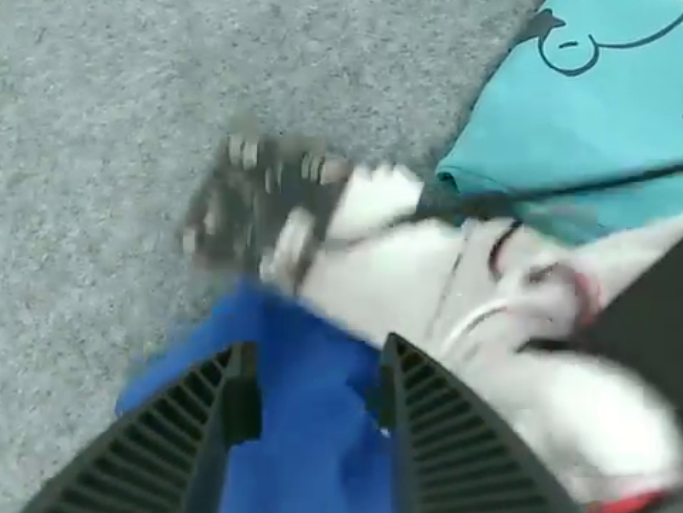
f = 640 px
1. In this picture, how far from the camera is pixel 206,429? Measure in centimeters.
10.4 centimeters
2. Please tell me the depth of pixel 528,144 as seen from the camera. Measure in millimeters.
282 millimeters
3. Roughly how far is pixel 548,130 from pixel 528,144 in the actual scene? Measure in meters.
0.013 meters
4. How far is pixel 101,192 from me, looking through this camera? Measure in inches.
12.7 inches
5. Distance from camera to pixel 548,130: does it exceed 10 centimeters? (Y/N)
Y
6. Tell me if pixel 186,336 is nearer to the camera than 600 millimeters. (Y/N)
Y
